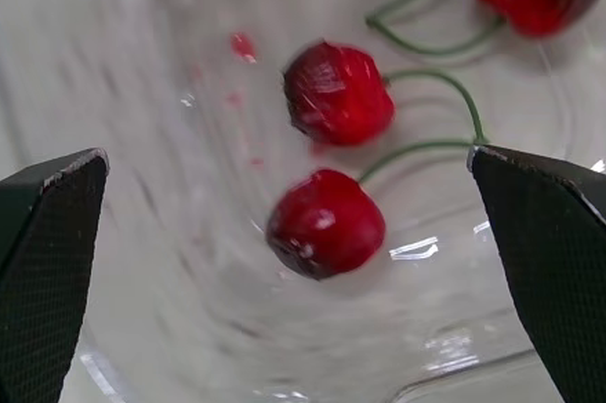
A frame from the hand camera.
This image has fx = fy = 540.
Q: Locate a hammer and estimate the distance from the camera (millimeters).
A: I can't tell, because I don't see any hammer.
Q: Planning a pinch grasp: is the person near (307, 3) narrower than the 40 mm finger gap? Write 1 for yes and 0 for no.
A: I can't answer that: there isn't a person in the photo.
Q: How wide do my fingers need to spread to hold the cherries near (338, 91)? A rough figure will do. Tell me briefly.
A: About 29 mm, judging by the image.
